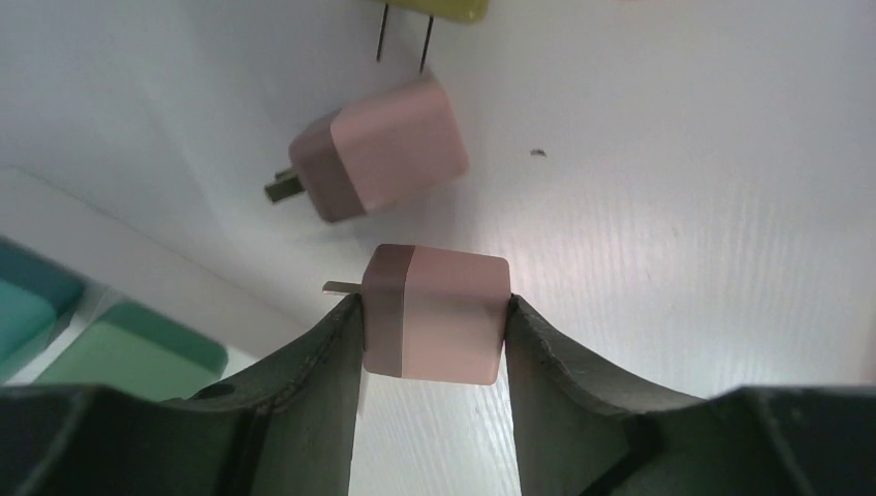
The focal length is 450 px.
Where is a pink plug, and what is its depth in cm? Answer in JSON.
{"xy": [381, 150], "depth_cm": 11.7}
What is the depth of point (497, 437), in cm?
22.9
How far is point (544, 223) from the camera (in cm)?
17.3
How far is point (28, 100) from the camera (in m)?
0.15
